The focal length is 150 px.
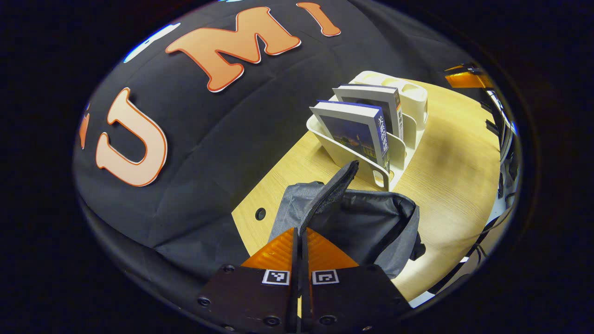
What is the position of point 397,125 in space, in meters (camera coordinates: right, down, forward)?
(0.229, -0.111, 0.267)

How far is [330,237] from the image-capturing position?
13.40 inches

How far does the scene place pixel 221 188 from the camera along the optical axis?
0.522m

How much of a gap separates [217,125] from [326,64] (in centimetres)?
51.2

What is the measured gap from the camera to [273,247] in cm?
10.1

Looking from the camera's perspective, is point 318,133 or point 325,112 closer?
point 325,112

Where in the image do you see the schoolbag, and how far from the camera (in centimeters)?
(366, 222), 32.0 centimeters

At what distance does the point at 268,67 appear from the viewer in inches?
14.12

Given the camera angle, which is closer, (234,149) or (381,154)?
(381,154)

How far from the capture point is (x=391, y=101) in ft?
0.719

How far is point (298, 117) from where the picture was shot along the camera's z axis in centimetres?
56.3

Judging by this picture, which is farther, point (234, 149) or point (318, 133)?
point (234, 149)

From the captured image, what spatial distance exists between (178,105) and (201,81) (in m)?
0.095

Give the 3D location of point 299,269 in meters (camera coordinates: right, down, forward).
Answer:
(0.002, 0.072, 0.073)

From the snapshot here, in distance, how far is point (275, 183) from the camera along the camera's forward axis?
59.2cm

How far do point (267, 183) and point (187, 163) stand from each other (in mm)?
340

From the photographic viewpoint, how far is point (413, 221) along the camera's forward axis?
22.7 centimetres

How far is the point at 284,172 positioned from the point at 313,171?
13.2 centimetres
